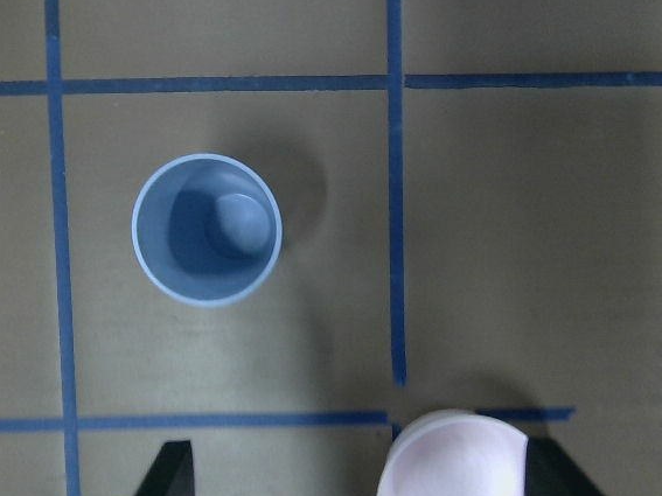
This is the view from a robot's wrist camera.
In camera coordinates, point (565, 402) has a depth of 39.7 cm.
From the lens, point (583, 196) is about 38.8 cm away.
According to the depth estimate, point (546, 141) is 38.4 cm from the camera.
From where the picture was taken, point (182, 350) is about 39.0 cm away.
